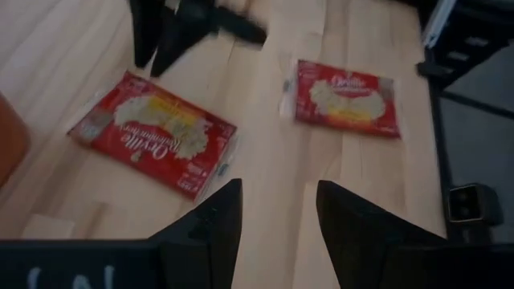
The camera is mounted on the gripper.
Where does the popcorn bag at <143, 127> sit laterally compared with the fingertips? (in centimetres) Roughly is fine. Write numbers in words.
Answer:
Left: fifteen centimetres.
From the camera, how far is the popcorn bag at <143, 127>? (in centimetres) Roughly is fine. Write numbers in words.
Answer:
Thirty centimetres.
